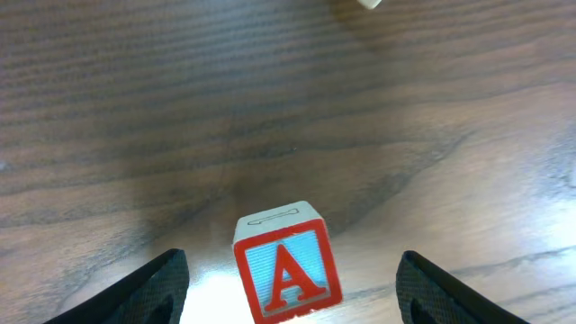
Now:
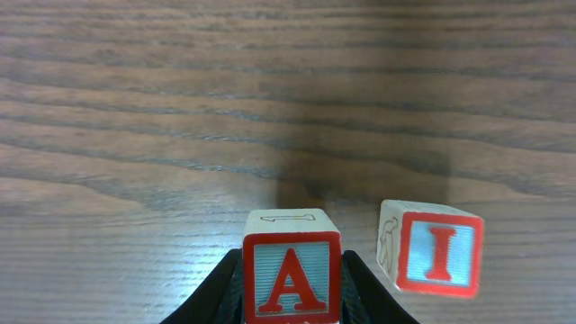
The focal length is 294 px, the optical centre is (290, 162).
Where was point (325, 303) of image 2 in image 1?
moved
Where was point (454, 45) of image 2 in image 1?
out of view
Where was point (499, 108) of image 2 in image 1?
out of view
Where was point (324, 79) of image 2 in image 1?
out of view
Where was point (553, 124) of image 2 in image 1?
out of view
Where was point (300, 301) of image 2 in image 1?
moved
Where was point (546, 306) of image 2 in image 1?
out of view
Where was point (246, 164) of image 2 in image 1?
out of view
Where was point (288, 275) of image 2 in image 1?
moved
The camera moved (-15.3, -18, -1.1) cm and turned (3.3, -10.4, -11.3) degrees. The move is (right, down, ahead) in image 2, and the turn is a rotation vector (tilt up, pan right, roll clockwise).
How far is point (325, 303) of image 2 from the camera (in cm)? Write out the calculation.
In image 1: it moved, so can't triangulate
Estimated depth ≈ 8.5 cm
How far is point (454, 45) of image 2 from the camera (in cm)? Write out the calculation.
In image 1: out of view, so can't triangulate
Estimated depth ≈ 13.6 cm
